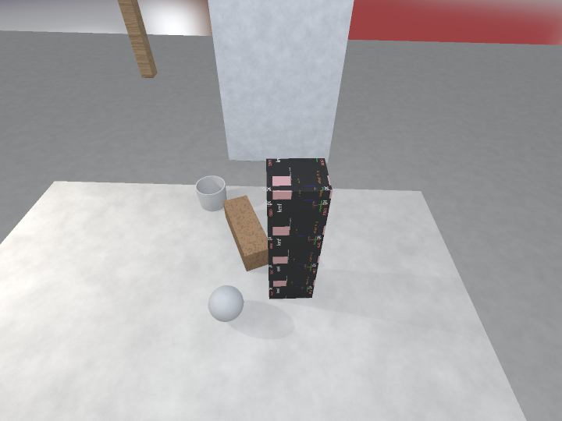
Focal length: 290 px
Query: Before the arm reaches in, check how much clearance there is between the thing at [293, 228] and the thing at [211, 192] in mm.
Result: around 166 mm
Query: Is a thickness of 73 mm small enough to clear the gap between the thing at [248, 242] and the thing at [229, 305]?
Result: nope
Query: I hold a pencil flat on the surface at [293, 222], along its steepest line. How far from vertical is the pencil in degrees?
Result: around 0°
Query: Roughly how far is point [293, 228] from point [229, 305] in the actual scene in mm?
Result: around 150 mm
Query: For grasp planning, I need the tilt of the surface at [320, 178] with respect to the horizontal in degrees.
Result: around 0°
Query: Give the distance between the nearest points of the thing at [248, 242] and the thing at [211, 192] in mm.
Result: around 22 mm
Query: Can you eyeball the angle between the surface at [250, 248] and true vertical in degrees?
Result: around 90°
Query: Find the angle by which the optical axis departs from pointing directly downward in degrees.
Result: around 44°
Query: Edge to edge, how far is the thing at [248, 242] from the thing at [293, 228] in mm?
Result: around 8 mm
